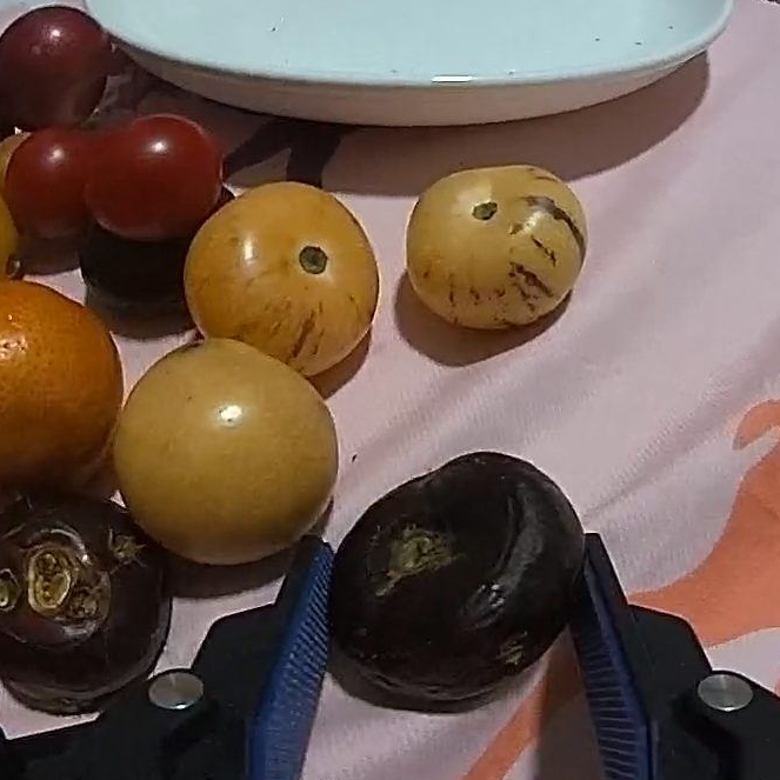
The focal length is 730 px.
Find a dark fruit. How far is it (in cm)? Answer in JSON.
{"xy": [460, 582], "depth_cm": 10.5}
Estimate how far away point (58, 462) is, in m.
0.118
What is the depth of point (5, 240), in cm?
15.9
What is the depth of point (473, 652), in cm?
10.3
